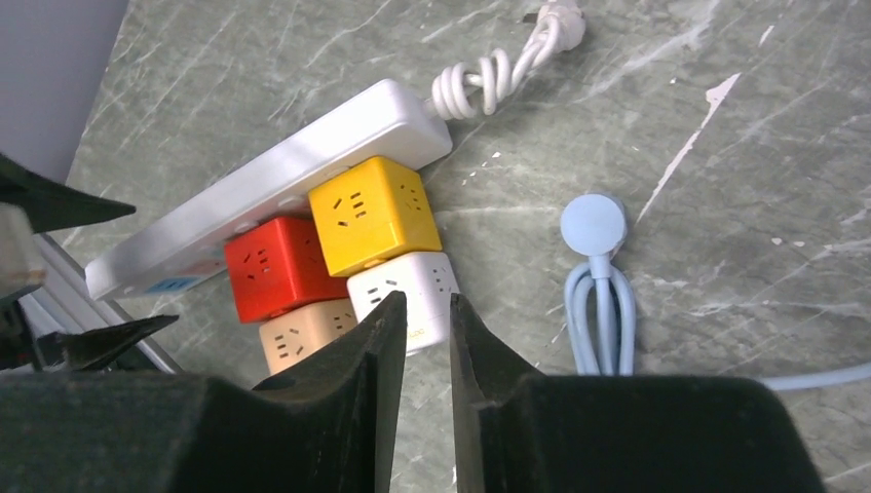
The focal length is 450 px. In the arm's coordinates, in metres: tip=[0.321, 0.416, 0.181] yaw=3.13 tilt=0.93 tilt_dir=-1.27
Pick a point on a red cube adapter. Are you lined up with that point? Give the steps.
Red cube adapter: at (276, 267)
Where the gripper would land if it went straight down: (530, 270)
Error right in the picture ≈ -0.155 m
Error up in the picture ≈ 0.003 m
Picture right, in the arm's axes = (cos(yaw), sin(yaw)) = (cos(3.13), sin(3.13)) = (-1.000, 0.012)
Picture up, in the arm's axes = (-sin(yaw), cos(yaw)) = (-0.012, -1.000)
Move = error right · picture right + error up · picture up = -0.155 · (-1.000, 0.012) + 0.003 · (-0.012, -1.000) = (0.155, -0.005) m
New position = tip + move = (0.321, 0.416) + (0.155, -0.005) = (0.476, 0.411) m
Distance to move = √(0.155² + (-0.005)²) = 0.155 m
Lined up (within 0.02 m)? 0.155 ≥ 0.02, so no
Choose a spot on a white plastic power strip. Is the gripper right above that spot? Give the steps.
White plastic power strip: at (385, 125)
Where the gripper would land if it went straight down: (530, 270)
Error right in the picture ≈ -0.063 m
Error up in the picture ≈ 0.085 m
Picture right, in the arm's axes = (cos(yaw), sin(yaw)) = (cos(3.13), sin(3.13)) = (-1.000, 0.012)
Picture up, in the arm's axes = (-sin(yaw), cos(yaw)) = (-0.012, -1.000)
Move = error right · picture right + error up · picture up = -0.063 · (-1.000, 0.012) + 0.085 · (-0.012, -1.000) = (0.062, -0.086) m
New position = tip + move = (0.321, 0.416) + (0.062, -0.086) = (0.383, 0.330) m
Distance to move = √(0.062² + (-0.086)²) = 0.106 m
Lined up (within 0.02 m)? 0.106 ≥ 0.02, so no
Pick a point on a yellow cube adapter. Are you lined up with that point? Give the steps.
Yellow cube adapter: at (370, 205)
Where the gripper would land if it went straight down: (530, 270)
Error right in the picture ≈ -0.082 m
Error up in the picture ≈ 0.042 m
Picture right, in the arm's axes = (cos(yaw), sin(yaw)) = (cos(3.13), sin(3.13)) = (-1.000, 0.012)
Picture up, in the arm's axes = (-sin(yaw), cos(yaw)) = (-0.012, -1.000)
Move = error right · picture right + error up · picture up = -0.082 · (-1.000, 0.012) + 0.042 · (-0.012, -1.000) = (0.081, -0.043) m
New position = tip + move = (0.321, 0.416) + (0.081, -0.043) = (0.402, 0.373) m
Distance to move = √(0.081² + (-0.043)²) = 0.092 m
Lined up (within 0.02 m)? 0.092 ≥ 0.02, so no
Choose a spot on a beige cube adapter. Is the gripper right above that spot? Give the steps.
Beige cube adapter: at (298, 333)
Where the gripper would land if it went straight down: (530, 270)
Error right in the picture ≈ -0.145 m
Error up in the picture ≈ -0.042 m
Picture right, in the arm's axes = (cos(yaw), sin(yaw)) = (cos(3.13), sin(3.13)) = (-1.000, 0.012)
Picture up, in the arm's axes = (-sin(yaw), cos(yaw)) = (-0.012, -1.000)
Move = error right · picture right + error up · picture up = -0.145 · (-1.000, 0.012) + (-0.042) · (-0.012, -1.000) = (0.146, 0.040) m
New position = tip + move = (0.321, 0.416) + (0.146, 0.040) = (0.467, 0.456) m
Distance to move = √(0.146² + 0.040²) = 0.151 m
Lined up (within 0.02 m)? 0.151 ≥ 0.02, so no
